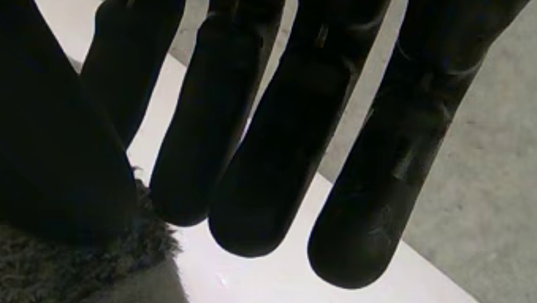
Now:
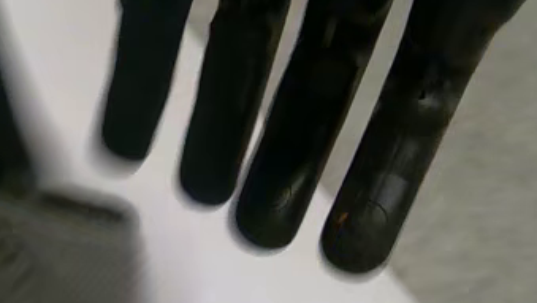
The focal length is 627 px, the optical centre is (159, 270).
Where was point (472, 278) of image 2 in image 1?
[496, 247]
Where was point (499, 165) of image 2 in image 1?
[496, 143]
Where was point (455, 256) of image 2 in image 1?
[476, 230]
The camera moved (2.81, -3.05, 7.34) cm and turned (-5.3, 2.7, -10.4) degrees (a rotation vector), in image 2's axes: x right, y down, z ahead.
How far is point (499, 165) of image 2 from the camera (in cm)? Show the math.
Same point in image 1: (496, 143)
Lens distortion: small
Without the rotation = (496, 143) rotated by (5.3, -2.7, 10.4) degrees = (487, 146)
Parallax in y = 146 - 165 = -19 px
Pixels from centre = 146 - 270 = -124 px
Depth = (focal length * move down - pixels from centre * move ahead) / parallax = (627 * (-3.05) - (-124) * 7.34) / (-19) = (-1912.35 - (-910.16)) / (-19) = -1002.19 / (-19) = 52.7 cm
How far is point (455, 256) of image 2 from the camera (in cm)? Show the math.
Same point in image 1: (476, 230)
Lens distortion: small
Without the rotation = (476, 230) rotated by (5.3, -2.7, 10.4) degrees = (449, 228)
Parallax in y = 228 - 256 = -28 px
Pixels from centre = 228 - 270 = -42 px
Depth = (focal length * move down - pixels from centre * move ahead) / parallax = (627 * (-3.05) - (-42) * 7.34) / (-28) = (-1912.35 - (-308.28)) / (-28) = -1604.07 / (-28) = 57.3 cm
